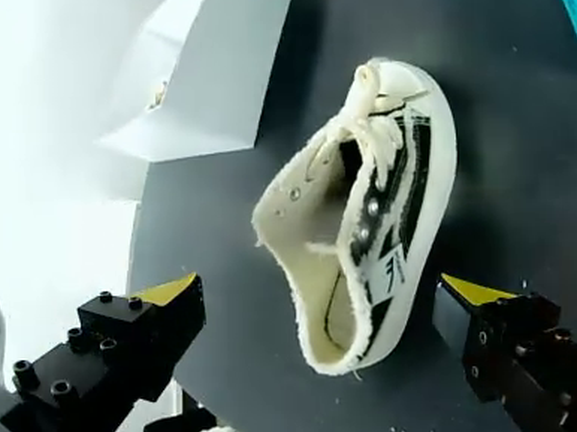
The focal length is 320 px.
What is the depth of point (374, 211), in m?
0.186
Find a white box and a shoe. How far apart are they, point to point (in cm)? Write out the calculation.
White box: at (192, 81), depth ≈ 33.7 cm
Shoe: at (347, 218), depth ≈ 17.2 cm
Offset in the image plane ≈ 21.0 cm
Depth offset = 33.7 − 17.2 = 16.5 cm
Total distance = √(offset in the image plane² + depth offset²) = √(21.0² + 16.5²) = 26.7 cm
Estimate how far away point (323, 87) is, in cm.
36.4
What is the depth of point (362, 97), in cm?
21.7
